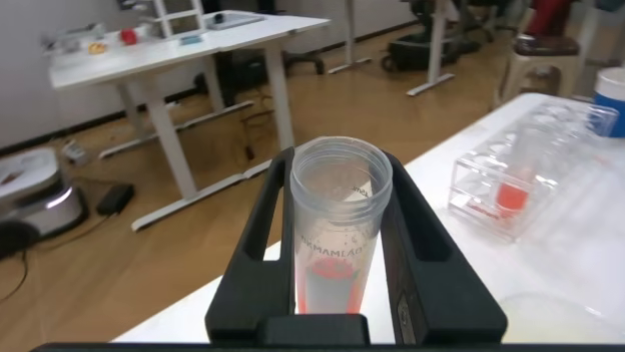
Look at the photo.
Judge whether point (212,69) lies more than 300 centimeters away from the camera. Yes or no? no
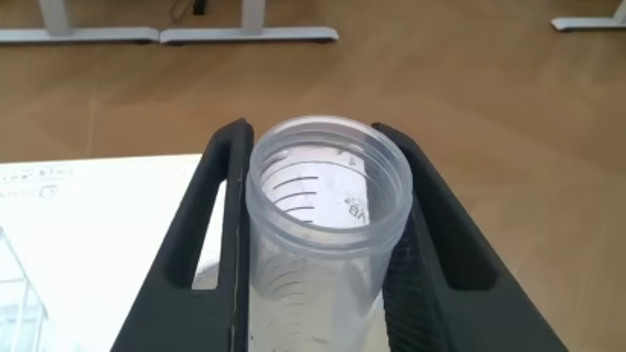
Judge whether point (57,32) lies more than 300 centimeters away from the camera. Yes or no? no
